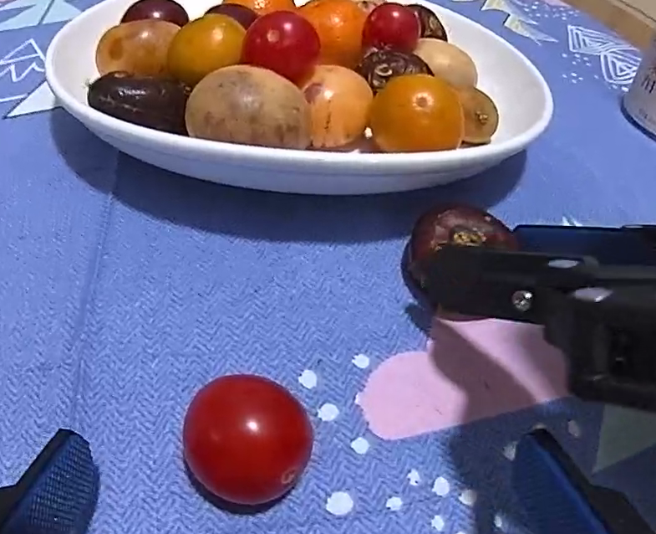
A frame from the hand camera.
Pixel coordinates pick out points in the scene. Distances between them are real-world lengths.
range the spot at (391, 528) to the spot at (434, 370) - 53 millimeters
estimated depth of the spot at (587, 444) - 142 millimeters
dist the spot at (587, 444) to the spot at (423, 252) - 84 millimeters
